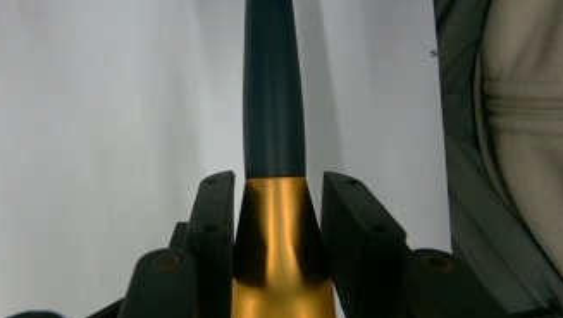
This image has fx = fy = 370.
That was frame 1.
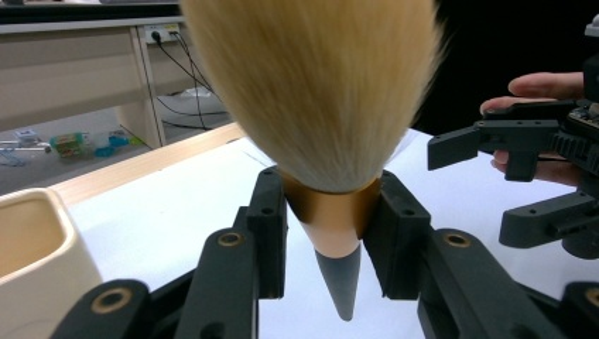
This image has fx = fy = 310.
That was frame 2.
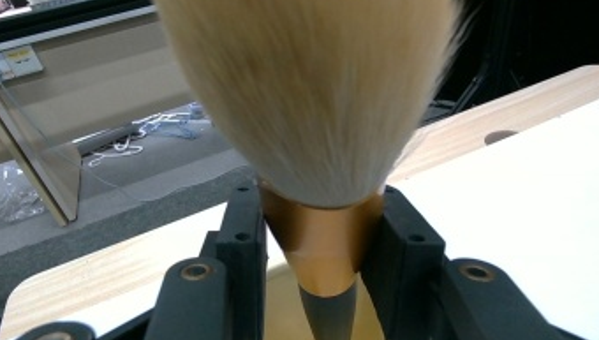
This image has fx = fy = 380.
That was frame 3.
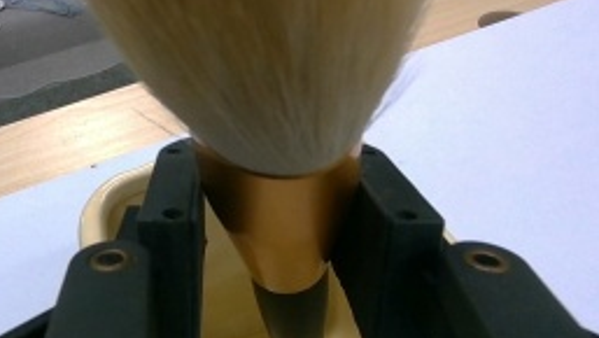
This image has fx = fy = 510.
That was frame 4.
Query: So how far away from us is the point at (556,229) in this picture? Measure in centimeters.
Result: Depth: 26.7 centimeters.
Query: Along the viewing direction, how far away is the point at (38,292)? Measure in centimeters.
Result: That's 22.6 centimeters.
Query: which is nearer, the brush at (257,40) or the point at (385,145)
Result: The brush at (257,40) is nearer the lens.
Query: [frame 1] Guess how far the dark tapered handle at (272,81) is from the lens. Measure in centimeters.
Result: It's roughly 8.7 centimeters from the lens.
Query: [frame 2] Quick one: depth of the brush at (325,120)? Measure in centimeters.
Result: It's 6.3 centimeters away.
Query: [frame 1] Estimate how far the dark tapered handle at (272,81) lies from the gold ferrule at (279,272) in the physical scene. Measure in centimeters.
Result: That's roughly 4.3 centimeters.
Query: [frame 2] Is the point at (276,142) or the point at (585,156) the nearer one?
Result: Should be the point at (276,142).
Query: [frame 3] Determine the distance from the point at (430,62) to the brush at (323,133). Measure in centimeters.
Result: About 2.0 centimeters.
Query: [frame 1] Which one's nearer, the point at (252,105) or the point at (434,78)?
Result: The point at (252,105) sits closer.
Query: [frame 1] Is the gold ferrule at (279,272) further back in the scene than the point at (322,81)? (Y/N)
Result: N
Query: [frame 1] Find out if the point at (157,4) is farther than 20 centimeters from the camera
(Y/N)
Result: N
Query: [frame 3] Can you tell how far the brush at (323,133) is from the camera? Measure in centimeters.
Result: Roughly 6.3 centimeters.
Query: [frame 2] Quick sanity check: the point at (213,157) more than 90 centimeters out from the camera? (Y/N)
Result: N
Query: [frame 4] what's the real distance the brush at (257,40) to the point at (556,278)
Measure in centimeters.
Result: Straight line: 23.2 centimeters.
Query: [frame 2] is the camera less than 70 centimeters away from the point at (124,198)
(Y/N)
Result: Y
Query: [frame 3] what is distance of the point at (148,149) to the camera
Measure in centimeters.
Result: Estimated at 183.0 centimeters.
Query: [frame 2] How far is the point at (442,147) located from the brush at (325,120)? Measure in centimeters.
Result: About 17.9 centimeters apart.
